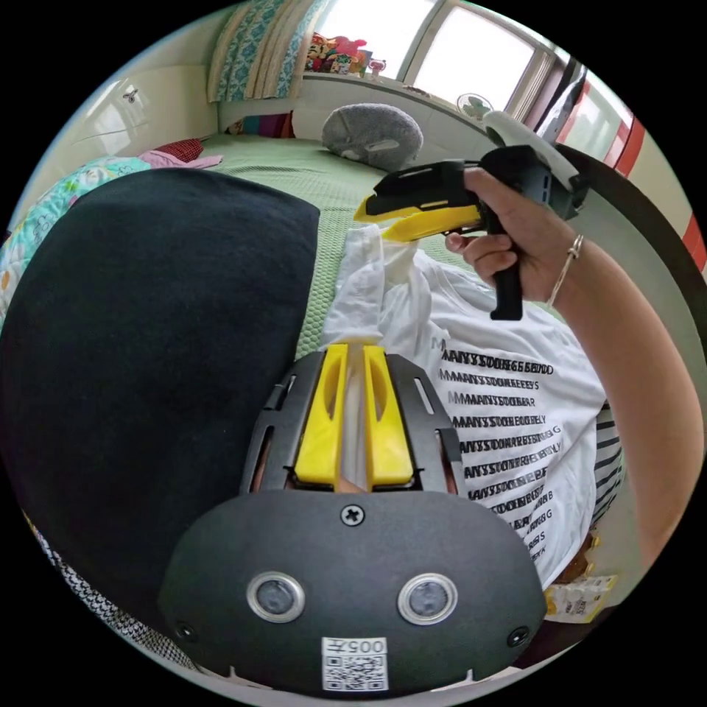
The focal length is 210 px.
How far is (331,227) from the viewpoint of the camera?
339 millimetres

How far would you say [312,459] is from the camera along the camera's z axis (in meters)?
0.07

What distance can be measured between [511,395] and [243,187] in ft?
1.53

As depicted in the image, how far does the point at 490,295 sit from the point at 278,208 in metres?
0.41

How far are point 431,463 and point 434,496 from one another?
1.6cm

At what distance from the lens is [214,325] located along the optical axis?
11.3 cm

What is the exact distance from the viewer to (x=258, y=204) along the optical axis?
0.16 meters

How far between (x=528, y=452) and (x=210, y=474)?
0.40m

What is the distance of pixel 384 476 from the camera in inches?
2.48

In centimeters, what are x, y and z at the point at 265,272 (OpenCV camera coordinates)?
(-7.3, -6.7, 14.6)

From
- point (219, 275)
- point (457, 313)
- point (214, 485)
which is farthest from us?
point (457, 313)

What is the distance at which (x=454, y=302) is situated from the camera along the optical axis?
32.5 centimetres

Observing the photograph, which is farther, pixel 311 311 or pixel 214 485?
pixel 311 311

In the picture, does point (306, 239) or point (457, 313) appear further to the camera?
point (457, 313)

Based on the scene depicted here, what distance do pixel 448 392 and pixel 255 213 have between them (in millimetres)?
301

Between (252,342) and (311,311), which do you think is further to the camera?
(311,311)

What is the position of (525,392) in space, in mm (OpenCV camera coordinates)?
(299, 61, 294)

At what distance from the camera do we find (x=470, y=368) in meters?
0.29

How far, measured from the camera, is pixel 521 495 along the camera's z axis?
0.21 meters

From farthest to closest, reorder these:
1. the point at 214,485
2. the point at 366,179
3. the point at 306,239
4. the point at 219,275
the point at 366,179
the point at 306,239
the point at 219,275
the point at 214,485

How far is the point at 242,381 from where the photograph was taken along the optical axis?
115 mm

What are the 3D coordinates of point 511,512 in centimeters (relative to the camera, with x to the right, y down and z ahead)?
(22.5, 22.7, 19.9)

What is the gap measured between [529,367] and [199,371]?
0.47 m
